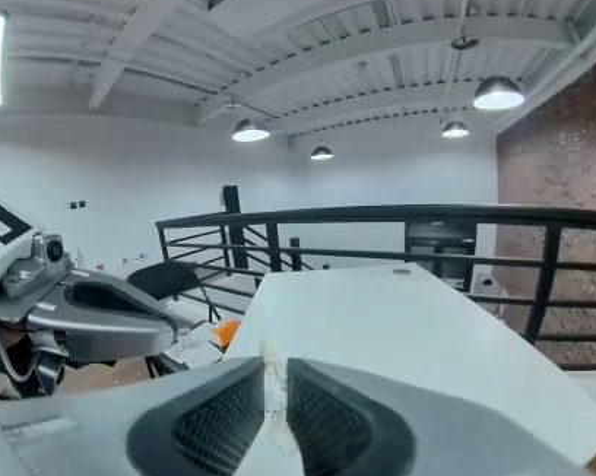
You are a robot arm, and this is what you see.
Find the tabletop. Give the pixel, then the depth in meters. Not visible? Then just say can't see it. (421,327), 0.44 m
